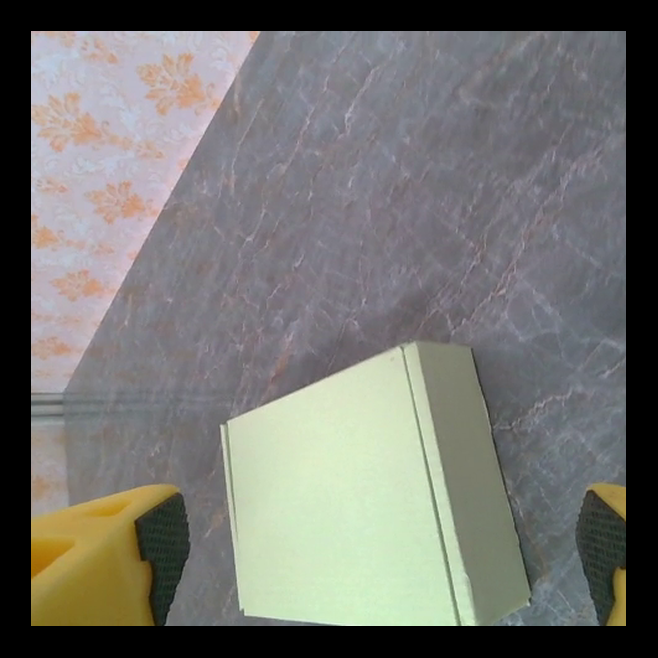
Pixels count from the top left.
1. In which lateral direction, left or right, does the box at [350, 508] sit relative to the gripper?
Pretty sure it's left.
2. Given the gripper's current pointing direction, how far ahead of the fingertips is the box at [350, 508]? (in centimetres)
7.8 cm from the fingertips.
